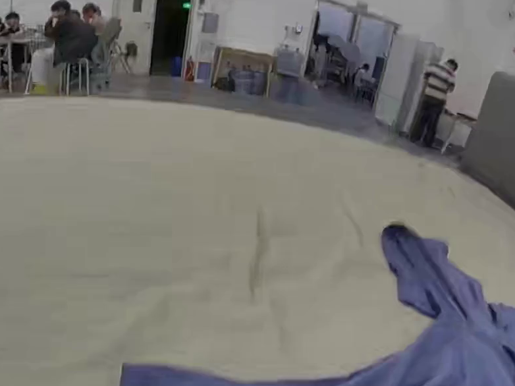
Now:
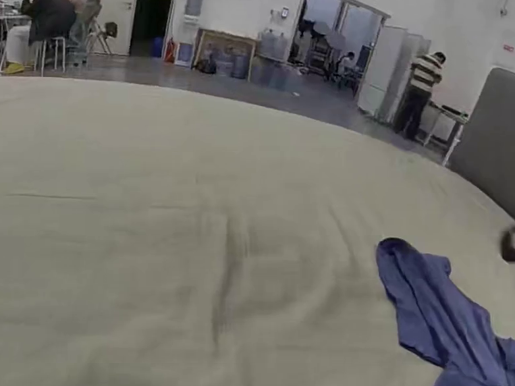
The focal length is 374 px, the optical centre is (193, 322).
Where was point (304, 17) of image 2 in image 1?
[318, 31]
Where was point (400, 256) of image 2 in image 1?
[402, 239]
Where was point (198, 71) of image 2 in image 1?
[218, 89]
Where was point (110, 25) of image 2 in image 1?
[131, 46]
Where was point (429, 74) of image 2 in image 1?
[443, 82]
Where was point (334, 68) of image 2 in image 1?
[350, 81]
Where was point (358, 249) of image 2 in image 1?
[366, 233]
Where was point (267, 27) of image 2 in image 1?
[283, 42]
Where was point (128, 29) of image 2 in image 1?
[148, 49]
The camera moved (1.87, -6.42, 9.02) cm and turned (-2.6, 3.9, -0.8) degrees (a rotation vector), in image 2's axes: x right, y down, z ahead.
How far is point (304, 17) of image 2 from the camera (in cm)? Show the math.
Match in image 1: (318, 31)
Lens distortion: too large to triangulate
Depth by eye ≈ 528.7 cm
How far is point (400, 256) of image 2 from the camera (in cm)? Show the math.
Match in image 1: (402, 239)
Lens distortion: too large to triangulate
Depth by eye ≈ 45.6 cm
